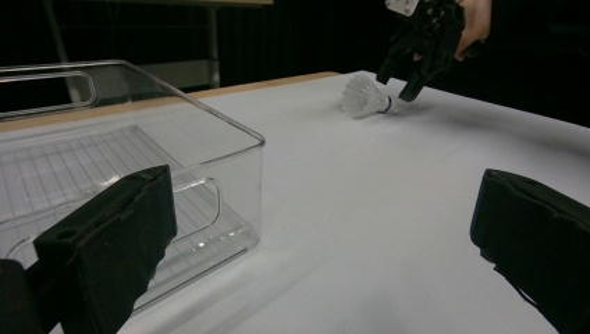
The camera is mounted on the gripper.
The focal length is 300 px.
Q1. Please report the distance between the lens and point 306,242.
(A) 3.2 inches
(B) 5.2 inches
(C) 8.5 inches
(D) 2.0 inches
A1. C

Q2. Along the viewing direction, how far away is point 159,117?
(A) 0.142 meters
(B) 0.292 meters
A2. B

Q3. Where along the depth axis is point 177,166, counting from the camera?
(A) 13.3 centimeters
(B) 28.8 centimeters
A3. B

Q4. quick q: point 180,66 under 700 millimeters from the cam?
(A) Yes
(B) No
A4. B

